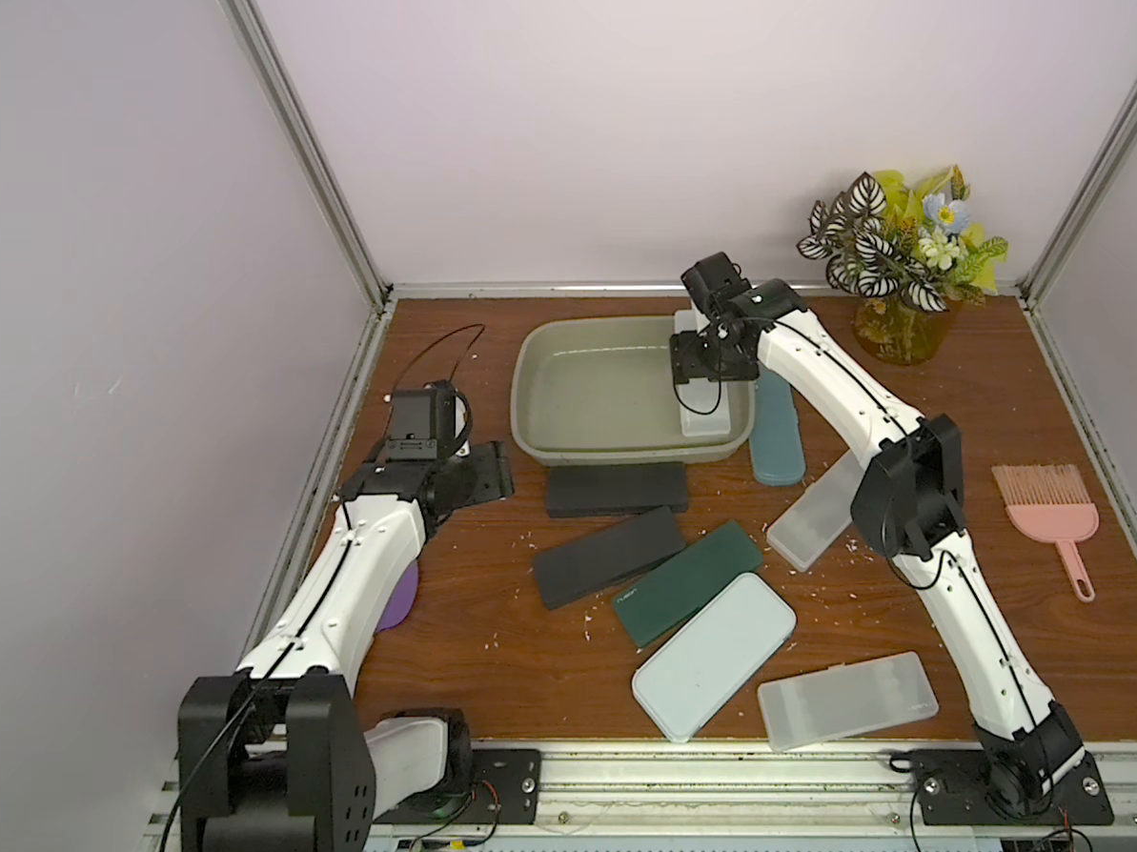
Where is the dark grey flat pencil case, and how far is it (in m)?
(607, 489), 0.987 m
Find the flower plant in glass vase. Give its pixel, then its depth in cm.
(910, 263), 92.1 cm
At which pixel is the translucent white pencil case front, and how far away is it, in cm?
(858, 696), 79.9 cm
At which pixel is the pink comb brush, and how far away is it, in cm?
(1045, 503), 96.3 cm
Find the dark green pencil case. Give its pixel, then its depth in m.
(686, 580), 0.884 m
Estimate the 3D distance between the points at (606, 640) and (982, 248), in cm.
71.9
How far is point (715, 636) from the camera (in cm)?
83.6
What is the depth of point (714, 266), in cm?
80.3
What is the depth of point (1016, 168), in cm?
106.7
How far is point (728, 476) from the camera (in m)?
0.992
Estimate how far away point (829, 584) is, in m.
0.894
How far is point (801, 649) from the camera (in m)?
0.843
